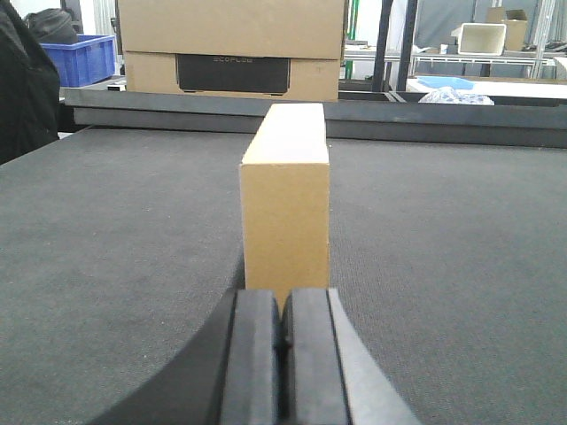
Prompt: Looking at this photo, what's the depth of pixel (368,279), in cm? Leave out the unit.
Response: 43.3

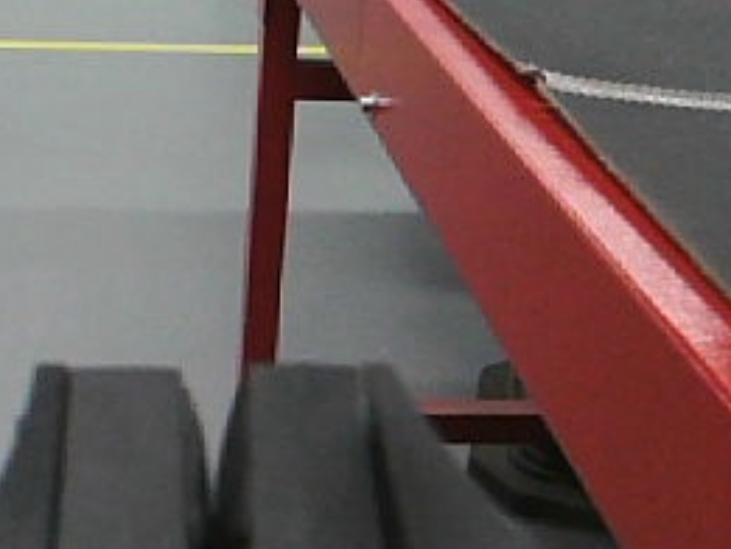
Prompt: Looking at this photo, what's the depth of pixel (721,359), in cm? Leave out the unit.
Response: 53.2

